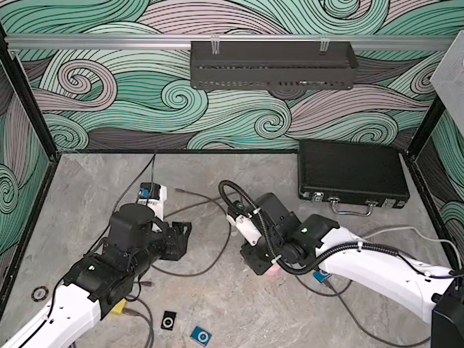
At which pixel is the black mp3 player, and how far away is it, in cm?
(169, 317), 87.7 cm
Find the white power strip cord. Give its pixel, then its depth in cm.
(434, 240), 102.6 cm
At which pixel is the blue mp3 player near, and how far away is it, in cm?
(203, 337), 84.9 cm
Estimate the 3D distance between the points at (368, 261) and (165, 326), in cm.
51.7
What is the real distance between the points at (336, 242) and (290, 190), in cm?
58.9
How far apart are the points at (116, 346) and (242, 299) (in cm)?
30.7
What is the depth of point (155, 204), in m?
0.704
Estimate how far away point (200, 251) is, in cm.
101.4
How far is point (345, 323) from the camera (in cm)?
88.0
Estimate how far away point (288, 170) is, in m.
1.194
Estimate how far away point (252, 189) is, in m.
1.137
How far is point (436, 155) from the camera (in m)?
1.161
